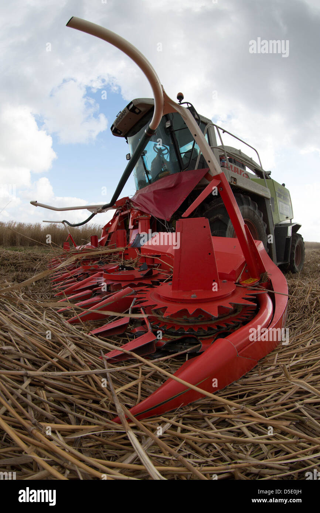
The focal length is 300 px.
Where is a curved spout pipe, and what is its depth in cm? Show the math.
Location: (132, 56)
Endpoints: (74, 16), (162, 113)
Span in the image = √((162 − 74)² + (113 − 16)²) = 131 px
Physical span ≈ 109.2 cm
Distance = focal length × physical span ÷ span in the image = 300 × 109.2 ÷ 131 = 250.1 cm
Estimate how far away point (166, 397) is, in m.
2.167
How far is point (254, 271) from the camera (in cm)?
337.0
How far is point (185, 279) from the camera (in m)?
2.881
